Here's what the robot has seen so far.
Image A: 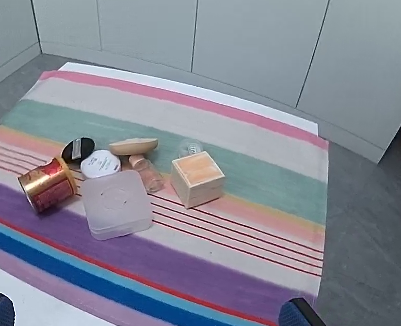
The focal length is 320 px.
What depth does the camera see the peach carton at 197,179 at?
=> about 15.3 in
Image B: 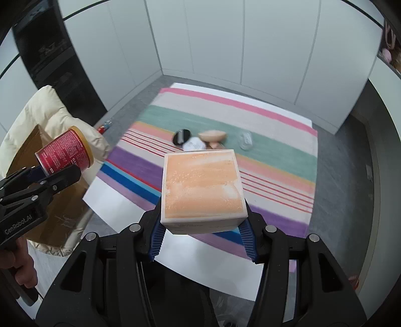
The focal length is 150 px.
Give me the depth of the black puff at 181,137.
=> about 15.1 in
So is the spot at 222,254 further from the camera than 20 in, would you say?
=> no
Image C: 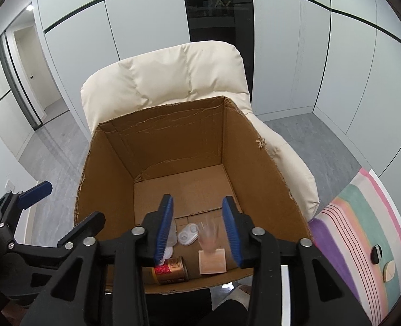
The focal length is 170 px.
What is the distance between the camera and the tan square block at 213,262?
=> about 10.5 in
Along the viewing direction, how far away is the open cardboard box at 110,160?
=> about 12.3 in
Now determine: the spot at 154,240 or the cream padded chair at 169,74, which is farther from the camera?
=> the cream padded chair at 169,74
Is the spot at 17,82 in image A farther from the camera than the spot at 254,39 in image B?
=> yes
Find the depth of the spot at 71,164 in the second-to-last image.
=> about 4.6 in
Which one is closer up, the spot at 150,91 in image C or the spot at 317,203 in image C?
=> the spot at 317,203 in image C
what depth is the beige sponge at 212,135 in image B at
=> about 14.2 in
